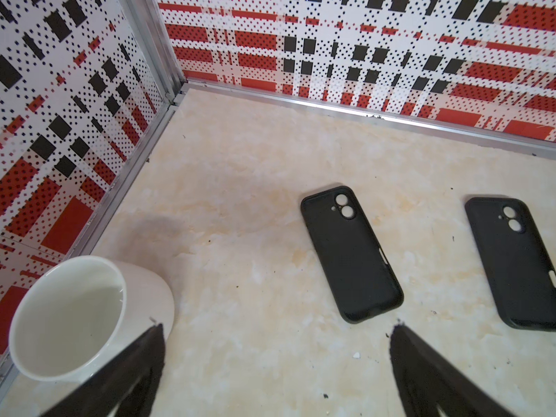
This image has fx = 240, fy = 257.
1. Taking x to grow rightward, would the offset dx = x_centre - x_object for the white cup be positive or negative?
positive
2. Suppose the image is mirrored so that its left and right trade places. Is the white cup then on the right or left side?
right
